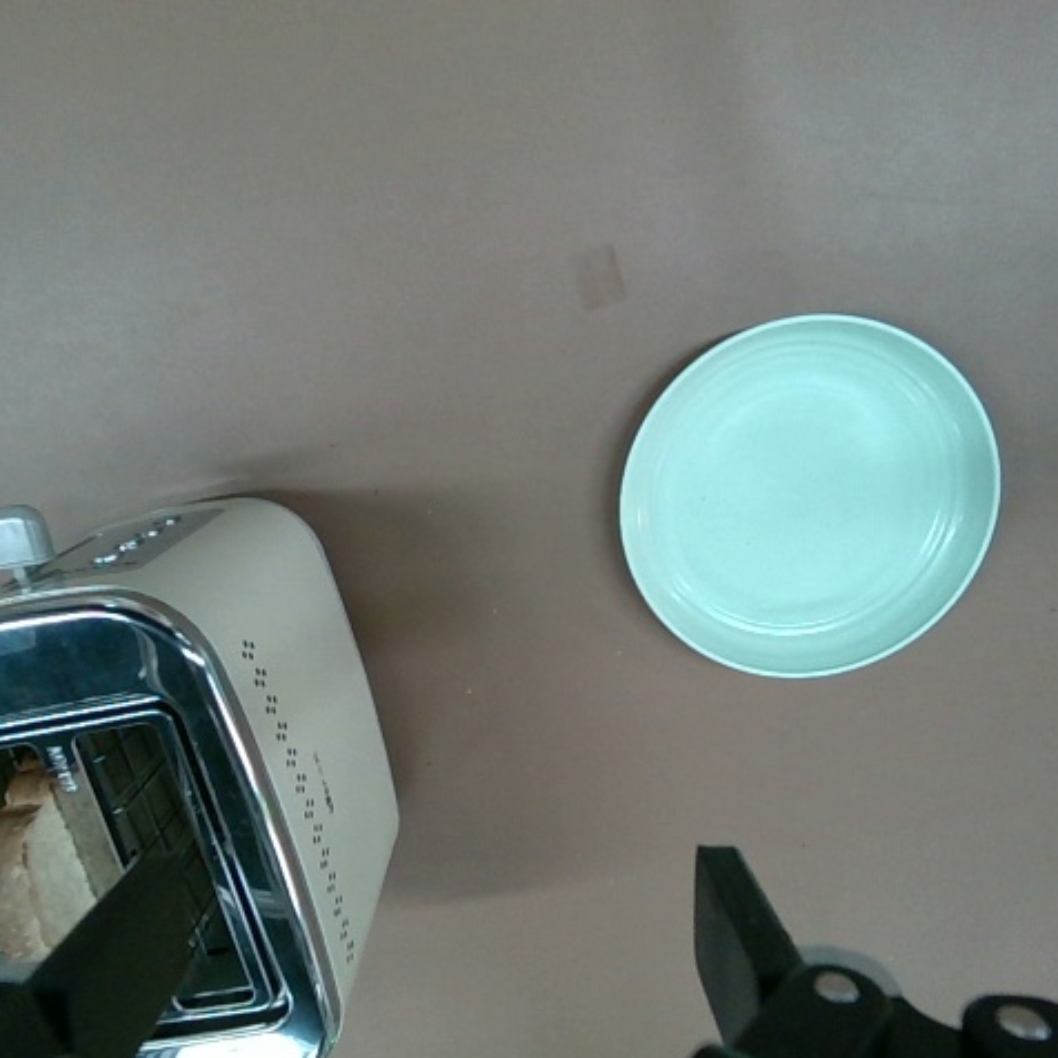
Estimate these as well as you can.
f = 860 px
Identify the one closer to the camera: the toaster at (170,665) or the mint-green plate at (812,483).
the toaster
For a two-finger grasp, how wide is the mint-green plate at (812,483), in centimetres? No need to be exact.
around 20 centimetres
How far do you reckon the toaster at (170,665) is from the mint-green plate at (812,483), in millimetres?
around 340 millimetres
